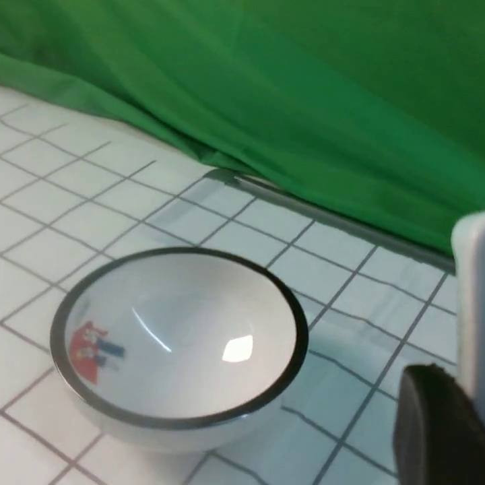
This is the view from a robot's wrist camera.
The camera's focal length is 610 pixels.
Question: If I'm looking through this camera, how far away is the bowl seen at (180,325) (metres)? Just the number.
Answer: 0.31

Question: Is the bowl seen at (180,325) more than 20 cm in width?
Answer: no

